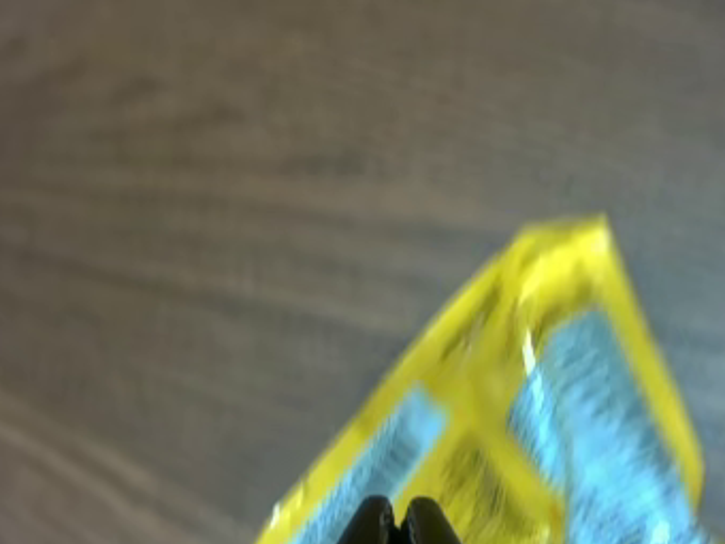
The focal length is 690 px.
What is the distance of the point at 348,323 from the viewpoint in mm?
215

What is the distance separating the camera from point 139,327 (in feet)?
0.758

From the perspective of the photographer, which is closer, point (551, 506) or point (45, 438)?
point (551, 506)

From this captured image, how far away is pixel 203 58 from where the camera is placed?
0.815 ft

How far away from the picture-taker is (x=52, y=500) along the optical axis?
225 mm

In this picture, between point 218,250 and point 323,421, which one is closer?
point 323,421

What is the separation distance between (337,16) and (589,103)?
0.091 metres

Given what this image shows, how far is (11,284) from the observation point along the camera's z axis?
9.71 inches

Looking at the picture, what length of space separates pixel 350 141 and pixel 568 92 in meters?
0.071

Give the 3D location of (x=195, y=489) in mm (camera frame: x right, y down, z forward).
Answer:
(-51, 67, 215)

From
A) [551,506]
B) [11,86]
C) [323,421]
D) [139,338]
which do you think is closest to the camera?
[551,506]

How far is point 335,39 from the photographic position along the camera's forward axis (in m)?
0.237

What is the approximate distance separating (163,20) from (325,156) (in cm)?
8.5

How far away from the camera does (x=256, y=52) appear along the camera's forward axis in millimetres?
244

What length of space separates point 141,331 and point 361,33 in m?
0.124

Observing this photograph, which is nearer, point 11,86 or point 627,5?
point 627,5

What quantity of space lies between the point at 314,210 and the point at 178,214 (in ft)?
0.158

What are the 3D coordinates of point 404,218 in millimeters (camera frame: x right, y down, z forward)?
(13, -17, 218)

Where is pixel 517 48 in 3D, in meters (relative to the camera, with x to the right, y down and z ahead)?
(0.050, -0.072, 0.221)

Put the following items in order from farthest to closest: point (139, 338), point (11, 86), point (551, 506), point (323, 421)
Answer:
1. point (11, 86)
2. point (139, 338)
3. point (323, 421)
4. point (551, 506)

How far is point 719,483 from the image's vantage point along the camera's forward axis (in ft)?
0.591

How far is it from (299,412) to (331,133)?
0.298 ft

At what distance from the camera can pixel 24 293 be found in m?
0.245
